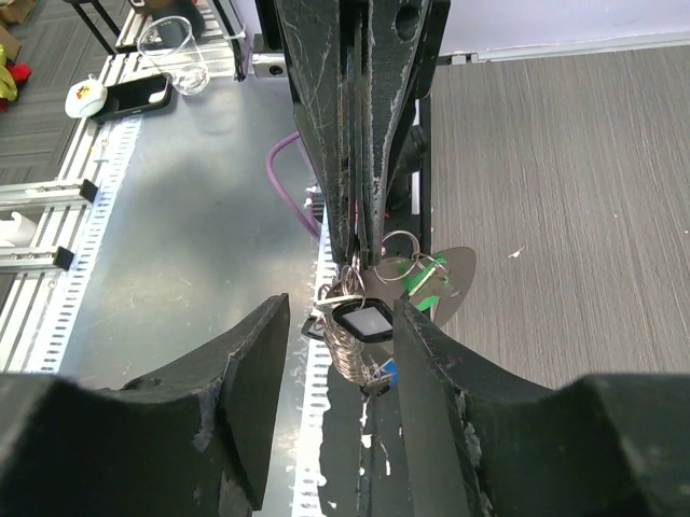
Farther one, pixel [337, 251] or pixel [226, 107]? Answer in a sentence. As for pixel [337, 251] and pixel [226, 107], the farther away is pixel [226, 107].
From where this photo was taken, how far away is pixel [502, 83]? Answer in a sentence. From the lens, pixel [502, 83] is about 60.3 cm away.
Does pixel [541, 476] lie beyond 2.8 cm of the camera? Yep
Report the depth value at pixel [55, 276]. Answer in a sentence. The distance from the camera to pixel [55, 276] comes out to 60.7 cm.
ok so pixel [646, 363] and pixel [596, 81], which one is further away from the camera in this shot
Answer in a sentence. In terms of distance to the camera, between pixel [646, 363] and pixel [596, 81] the larger belongs to pixel [596, 81].
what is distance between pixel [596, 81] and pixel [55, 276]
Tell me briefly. Straight-line distance, pixel [596, 81] to pixel [55, 276]: 81.4 cm.
